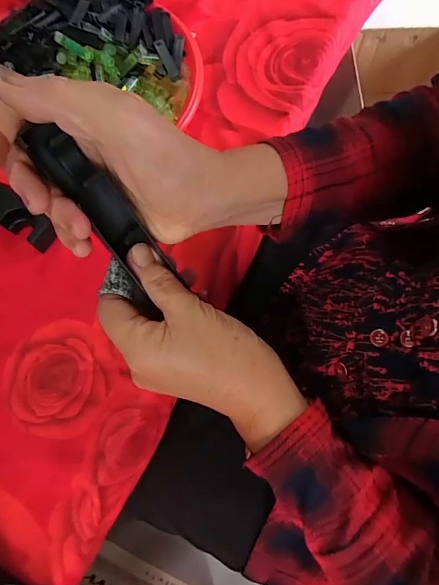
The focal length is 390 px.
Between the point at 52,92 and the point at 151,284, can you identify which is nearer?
the point at 52,92

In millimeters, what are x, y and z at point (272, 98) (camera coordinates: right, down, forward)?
(56, -206, 413)

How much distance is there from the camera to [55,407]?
12.75 inches

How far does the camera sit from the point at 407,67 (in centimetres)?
101.1

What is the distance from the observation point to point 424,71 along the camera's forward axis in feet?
3.353

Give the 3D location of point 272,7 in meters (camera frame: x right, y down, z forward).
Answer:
(0.063, -0.339, 0.460)

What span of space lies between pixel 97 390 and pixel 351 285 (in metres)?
0.229

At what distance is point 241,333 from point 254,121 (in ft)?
0.883

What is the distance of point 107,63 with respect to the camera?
1.279 ft

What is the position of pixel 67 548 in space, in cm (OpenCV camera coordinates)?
(-11.9, 20.0, 30.3)

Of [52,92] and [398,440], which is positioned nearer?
[52,92]

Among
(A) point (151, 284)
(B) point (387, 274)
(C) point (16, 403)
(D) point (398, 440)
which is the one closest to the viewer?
(D) point (398, 440)

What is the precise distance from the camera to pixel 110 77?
399mm

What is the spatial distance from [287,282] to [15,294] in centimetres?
26.1

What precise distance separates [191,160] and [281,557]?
13.86 inches

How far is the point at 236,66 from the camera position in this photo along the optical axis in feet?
1.413

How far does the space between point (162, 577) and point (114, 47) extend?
827 millimetres

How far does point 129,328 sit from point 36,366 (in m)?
0.159

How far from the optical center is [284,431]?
0.224 m

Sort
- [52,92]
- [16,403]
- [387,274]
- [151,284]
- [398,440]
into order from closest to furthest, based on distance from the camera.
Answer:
[52,92] < [398,440] < [151,284] < [387,274] < [16,403]

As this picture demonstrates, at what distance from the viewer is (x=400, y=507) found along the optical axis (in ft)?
0.725

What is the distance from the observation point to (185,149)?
0.205m

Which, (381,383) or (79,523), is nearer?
(381,383)
